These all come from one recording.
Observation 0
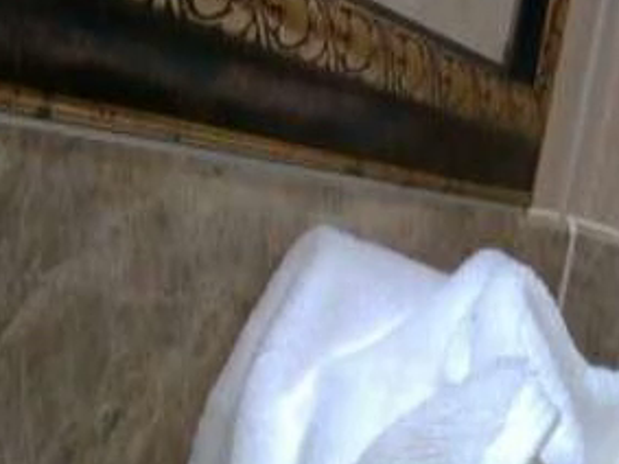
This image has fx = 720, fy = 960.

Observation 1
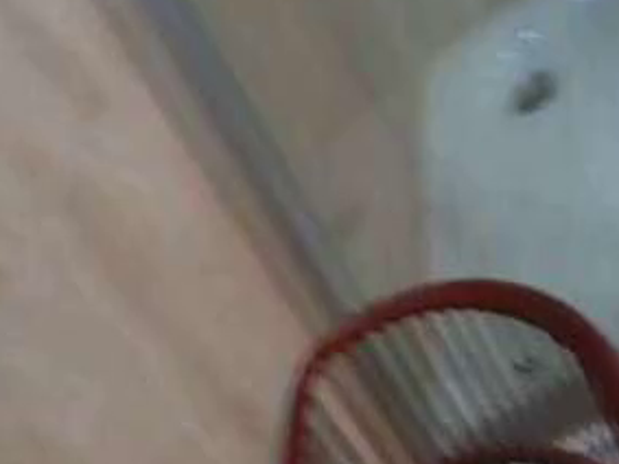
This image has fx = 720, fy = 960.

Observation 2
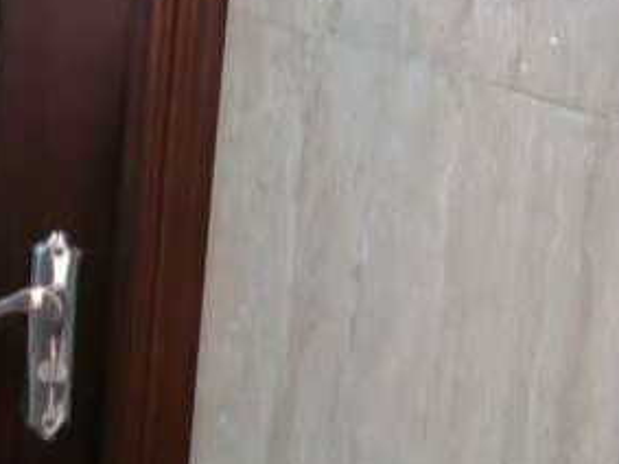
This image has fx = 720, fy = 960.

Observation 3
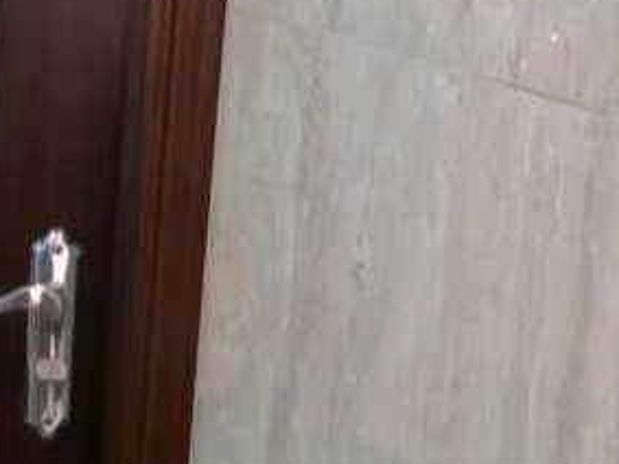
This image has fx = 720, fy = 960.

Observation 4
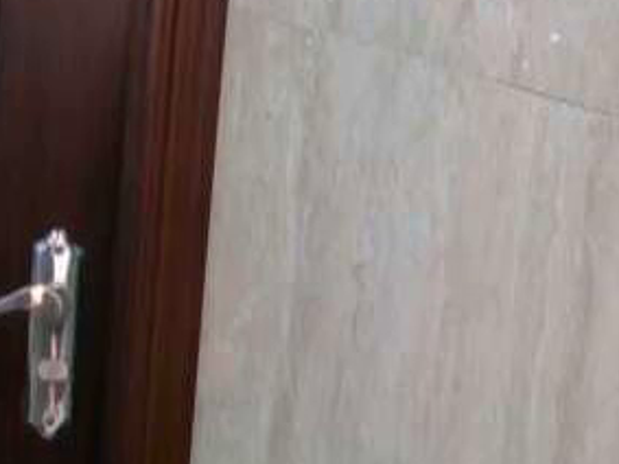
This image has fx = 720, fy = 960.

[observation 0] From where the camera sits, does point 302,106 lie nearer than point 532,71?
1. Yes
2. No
1. Yes
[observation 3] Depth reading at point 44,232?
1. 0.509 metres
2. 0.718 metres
2. 0.718 metres
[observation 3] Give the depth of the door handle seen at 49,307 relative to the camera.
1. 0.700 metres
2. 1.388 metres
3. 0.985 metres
1. 0.700 metres
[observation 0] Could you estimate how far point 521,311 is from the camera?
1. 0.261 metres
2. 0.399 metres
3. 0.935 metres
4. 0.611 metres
1. 0.261 metres
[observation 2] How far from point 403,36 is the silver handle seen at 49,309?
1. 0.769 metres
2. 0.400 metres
2. 0.400 metres
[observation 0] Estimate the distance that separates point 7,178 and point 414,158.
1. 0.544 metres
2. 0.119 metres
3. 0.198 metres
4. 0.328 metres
3. 0.198 metres
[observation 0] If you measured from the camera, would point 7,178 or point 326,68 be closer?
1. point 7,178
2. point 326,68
1. point 7,178
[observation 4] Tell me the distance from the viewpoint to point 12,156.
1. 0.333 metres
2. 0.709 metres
2. 0.709 metres
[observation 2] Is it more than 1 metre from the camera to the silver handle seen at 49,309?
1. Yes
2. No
2. No
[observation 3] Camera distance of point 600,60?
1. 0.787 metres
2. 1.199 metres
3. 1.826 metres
1. 0.787 metres
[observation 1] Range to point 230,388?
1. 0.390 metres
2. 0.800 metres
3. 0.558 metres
3. 0.558 metres
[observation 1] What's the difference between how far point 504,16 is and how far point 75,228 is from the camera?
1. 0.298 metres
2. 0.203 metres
2. 0.203 metres
